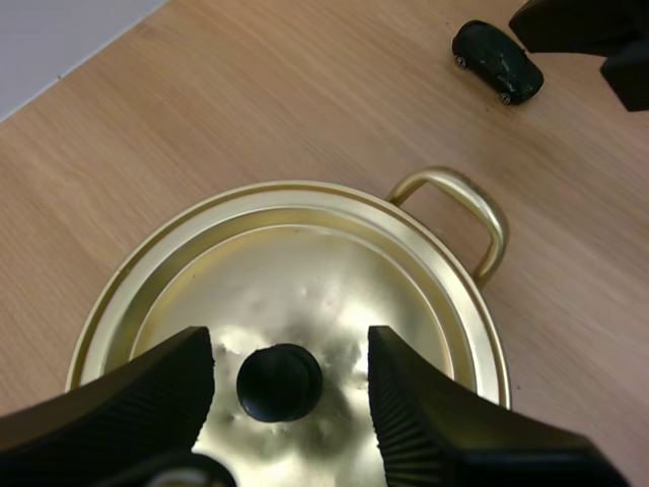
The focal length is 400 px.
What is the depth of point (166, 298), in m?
0.166
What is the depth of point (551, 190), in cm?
25.0
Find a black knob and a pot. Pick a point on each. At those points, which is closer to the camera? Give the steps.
Black knob: at (279, 381), depth ≈ 12.8 cm
Pot: at (304, 274), depth ≈ 16.6 cm
Compare the depths: 12.8 < 16.6
Closer: black knob
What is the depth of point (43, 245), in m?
0.252
